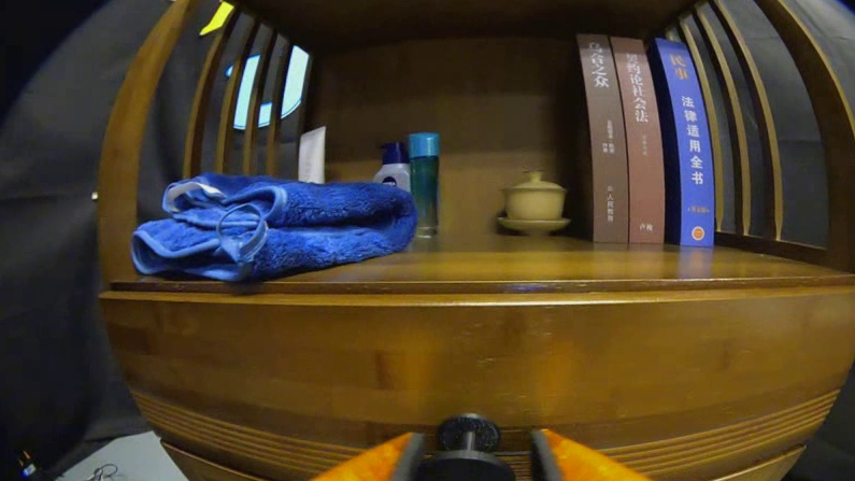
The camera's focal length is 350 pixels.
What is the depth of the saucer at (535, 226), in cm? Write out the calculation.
Physical size ≈ 6.7 cm
Edges: (502, 225), (560, 227)
Size in the image = √((560 - 502)² + (227 - 225)²) = 58 px
Depth = focal length · physical size / size in the image = 350 · 6.7 / 58 = 40.4 cm
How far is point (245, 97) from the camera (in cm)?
28.1
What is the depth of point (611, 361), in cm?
13.2
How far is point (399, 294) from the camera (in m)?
0.14
